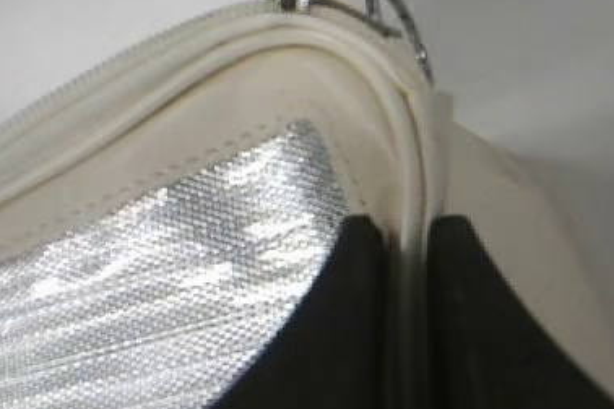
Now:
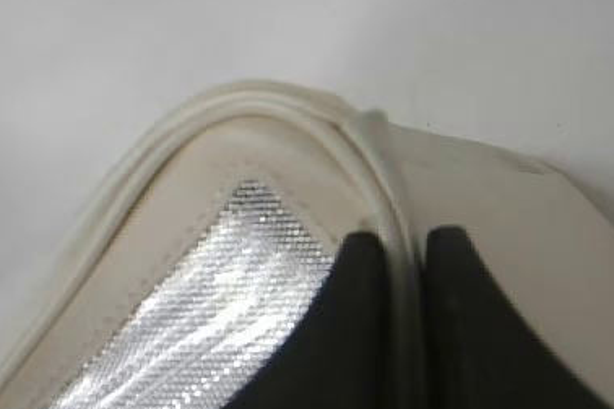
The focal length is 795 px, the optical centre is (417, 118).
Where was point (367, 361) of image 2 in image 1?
on the gripper
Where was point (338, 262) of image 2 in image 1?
on the gripper
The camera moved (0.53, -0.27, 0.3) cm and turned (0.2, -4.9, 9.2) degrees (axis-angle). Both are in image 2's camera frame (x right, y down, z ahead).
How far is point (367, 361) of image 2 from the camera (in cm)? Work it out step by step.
In image 1: it moves with the camera, so can't triangulate
Depth ≈ 8.2 cm
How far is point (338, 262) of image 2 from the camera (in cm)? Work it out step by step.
In image 1: it moves with the camera, so can't triangulate
Depth ≈ 10.3 cm
